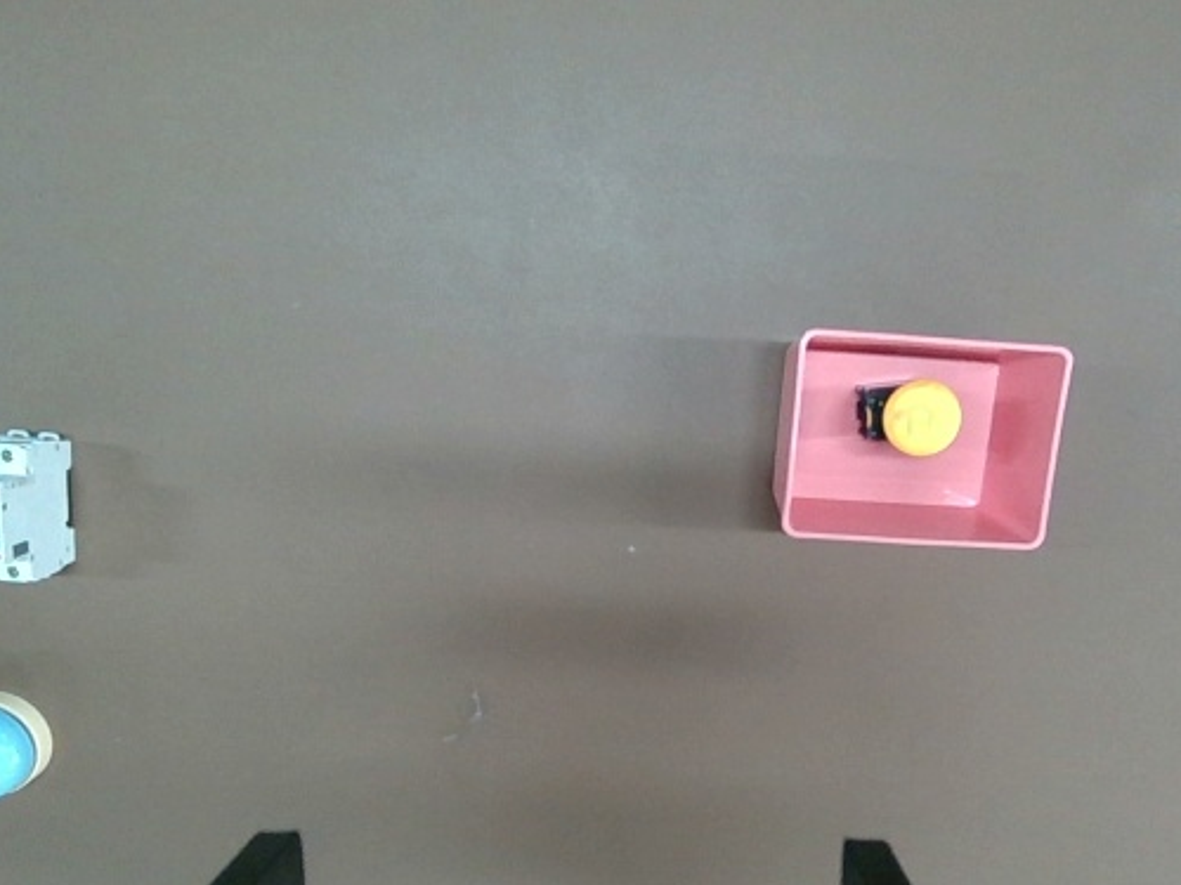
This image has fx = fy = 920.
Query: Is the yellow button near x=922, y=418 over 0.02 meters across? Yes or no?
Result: yes
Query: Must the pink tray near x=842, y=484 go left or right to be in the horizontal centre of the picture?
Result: left
